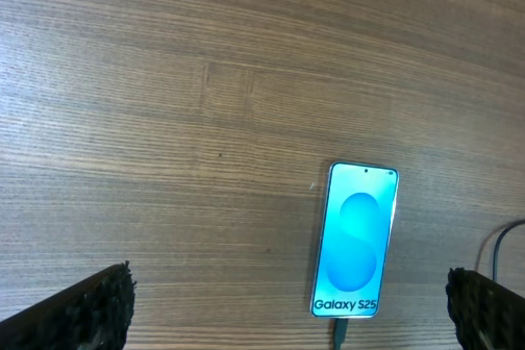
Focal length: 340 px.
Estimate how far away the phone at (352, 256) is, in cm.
32.2
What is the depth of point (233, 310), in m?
0.296
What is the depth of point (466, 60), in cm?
34.4
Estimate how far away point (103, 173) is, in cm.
25.8
